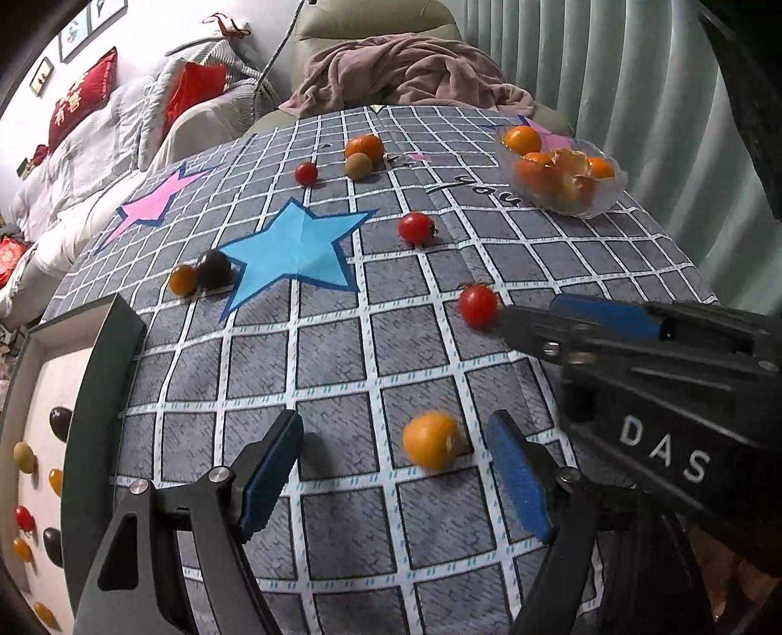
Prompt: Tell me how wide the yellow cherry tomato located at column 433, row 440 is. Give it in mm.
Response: 23

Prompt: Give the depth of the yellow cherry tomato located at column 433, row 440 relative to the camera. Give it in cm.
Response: 10.3

